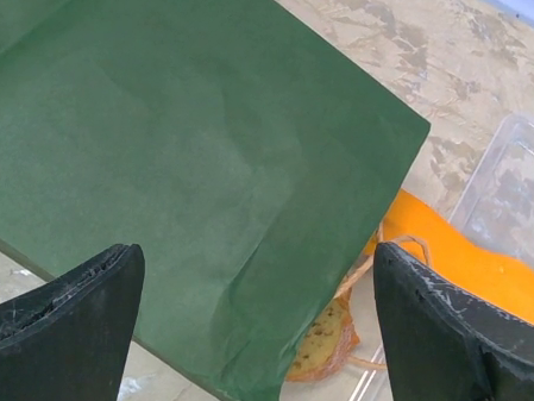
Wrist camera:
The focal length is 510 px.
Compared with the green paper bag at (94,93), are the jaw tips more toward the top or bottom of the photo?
bottom

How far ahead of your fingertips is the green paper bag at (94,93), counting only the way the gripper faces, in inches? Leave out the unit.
4.9

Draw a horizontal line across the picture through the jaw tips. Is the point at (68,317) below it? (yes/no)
yes

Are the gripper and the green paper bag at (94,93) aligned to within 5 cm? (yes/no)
no

